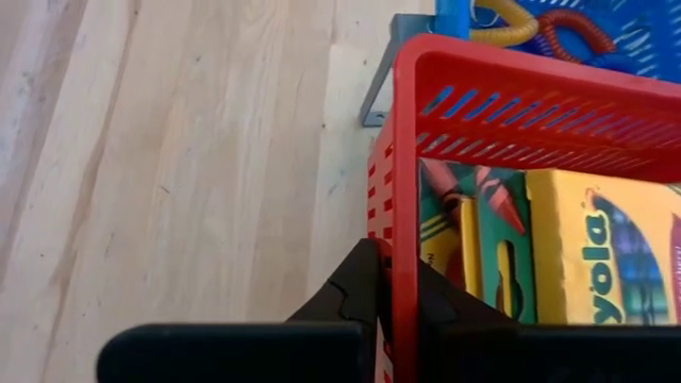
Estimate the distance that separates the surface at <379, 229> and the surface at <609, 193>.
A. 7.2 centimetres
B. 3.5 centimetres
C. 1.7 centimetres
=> A. 7.2 centimetres
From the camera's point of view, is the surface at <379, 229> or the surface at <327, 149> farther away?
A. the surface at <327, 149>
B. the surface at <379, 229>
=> A. the surface at <327, 149>
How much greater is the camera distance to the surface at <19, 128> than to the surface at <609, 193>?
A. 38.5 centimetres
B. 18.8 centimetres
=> B. 18.8 centimetres
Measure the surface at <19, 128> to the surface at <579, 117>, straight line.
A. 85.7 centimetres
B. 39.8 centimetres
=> B. 39.8 centimetres
